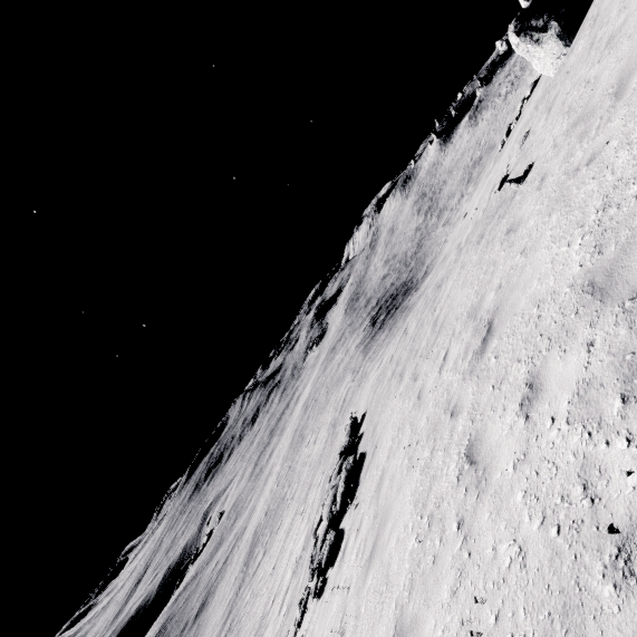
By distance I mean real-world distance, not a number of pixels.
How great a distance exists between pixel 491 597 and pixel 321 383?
49713 mm

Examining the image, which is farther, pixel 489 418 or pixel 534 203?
pixel 534 203

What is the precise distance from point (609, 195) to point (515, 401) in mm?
2580

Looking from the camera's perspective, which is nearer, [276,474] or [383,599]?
[383,599]

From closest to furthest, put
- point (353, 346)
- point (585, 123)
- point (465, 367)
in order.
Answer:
point (465, 367) < point (585, 123) < point (353, 346)

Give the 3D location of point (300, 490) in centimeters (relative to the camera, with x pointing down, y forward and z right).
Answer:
(1445, 2932, -150)

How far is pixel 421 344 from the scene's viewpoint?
11970mm

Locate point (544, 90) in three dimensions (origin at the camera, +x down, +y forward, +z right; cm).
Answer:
(-958, 1588, 956)

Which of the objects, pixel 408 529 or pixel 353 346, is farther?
pixel 353 346

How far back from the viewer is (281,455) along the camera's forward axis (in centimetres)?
5272

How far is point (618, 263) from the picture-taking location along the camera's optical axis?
10.9 ft

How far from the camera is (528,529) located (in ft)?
8.71

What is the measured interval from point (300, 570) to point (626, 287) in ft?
70.2

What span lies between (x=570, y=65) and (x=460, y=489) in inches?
549

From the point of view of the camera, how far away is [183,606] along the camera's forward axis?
52.5m

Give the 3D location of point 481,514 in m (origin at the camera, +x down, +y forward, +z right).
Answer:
(1.86, 3.37, 1.54)

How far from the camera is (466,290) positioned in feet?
30.7

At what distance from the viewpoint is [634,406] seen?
2316mm

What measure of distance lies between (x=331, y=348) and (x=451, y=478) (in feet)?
242

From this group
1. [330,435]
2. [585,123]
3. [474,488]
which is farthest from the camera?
[330,435]

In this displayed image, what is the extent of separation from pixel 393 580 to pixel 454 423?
226 centimetres

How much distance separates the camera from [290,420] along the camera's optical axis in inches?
3107

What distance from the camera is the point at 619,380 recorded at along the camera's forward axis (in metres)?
2.56
